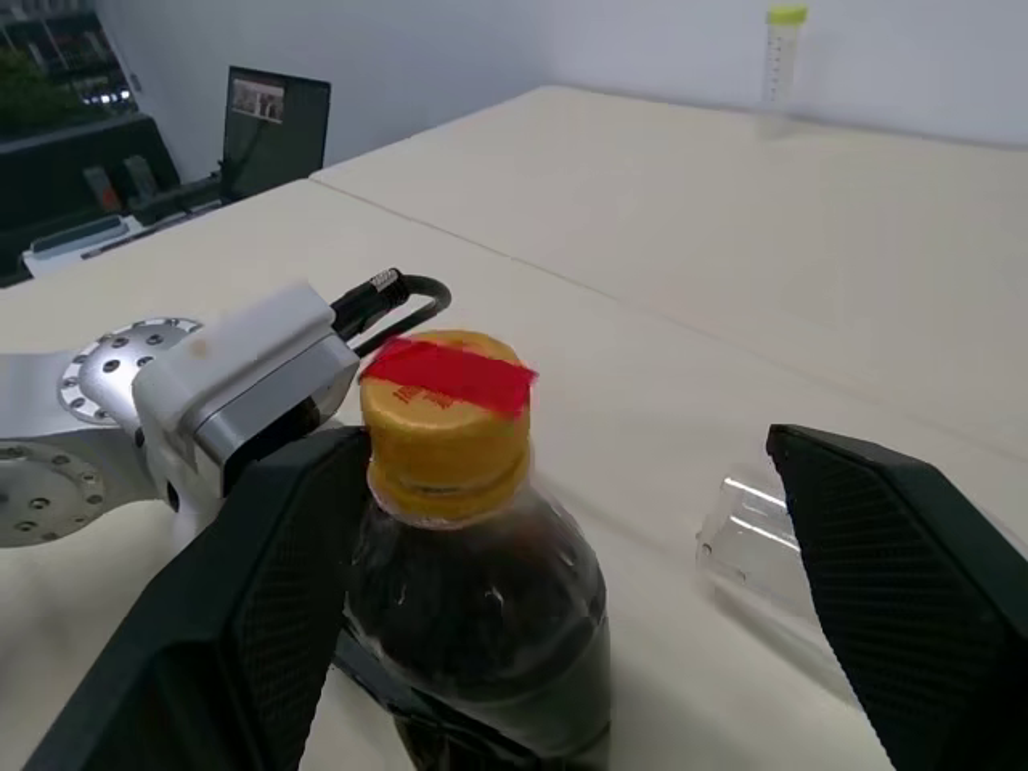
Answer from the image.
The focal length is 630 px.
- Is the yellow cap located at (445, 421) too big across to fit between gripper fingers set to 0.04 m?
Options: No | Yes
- No
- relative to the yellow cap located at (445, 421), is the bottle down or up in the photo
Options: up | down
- down
